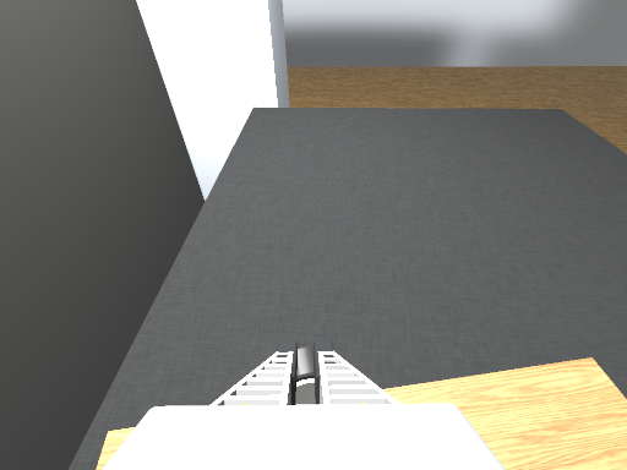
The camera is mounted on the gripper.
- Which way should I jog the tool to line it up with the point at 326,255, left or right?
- I'd say right.
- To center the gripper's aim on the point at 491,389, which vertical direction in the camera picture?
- Move the hand down.
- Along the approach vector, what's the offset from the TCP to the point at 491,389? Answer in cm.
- Close to 15 centimeters.
